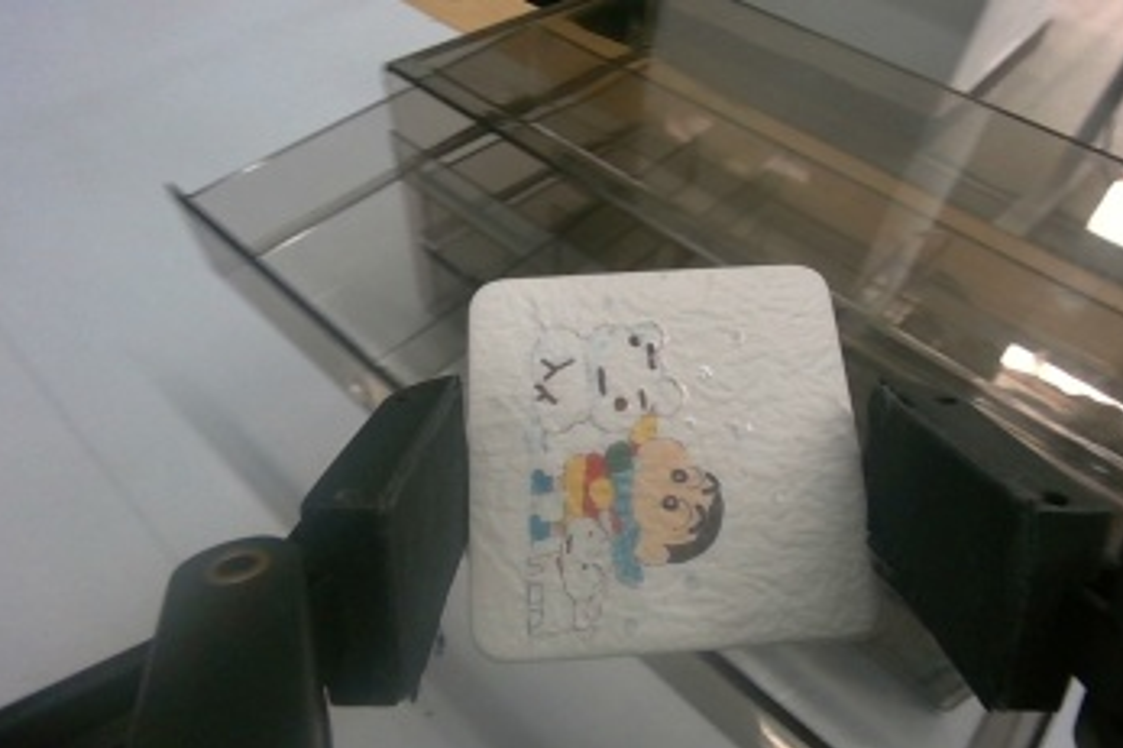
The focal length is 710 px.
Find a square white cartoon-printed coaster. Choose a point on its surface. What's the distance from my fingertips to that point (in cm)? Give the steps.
Where the fingertips would meet: at (659, 428), depth ~ 11.2 cm
Square white cartoon-printed coaster: at (668, 513), depth ~ 8.6 cm
Forward = object depth - fingertip depth = 8.6 - 11.2 = -2.6 cm
Right of the fingertips ~ -0.1 cm
Down from the fingertips ~ 0.9 cm
Distance = sqrt(forward**2 + right**2 + down**2) = sqrt((-2.6)**2 + (-0.1)**2 + 0.9**2) = 2.8 cm
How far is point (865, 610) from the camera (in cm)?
8.3
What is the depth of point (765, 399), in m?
0.091
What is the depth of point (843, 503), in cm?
8.7
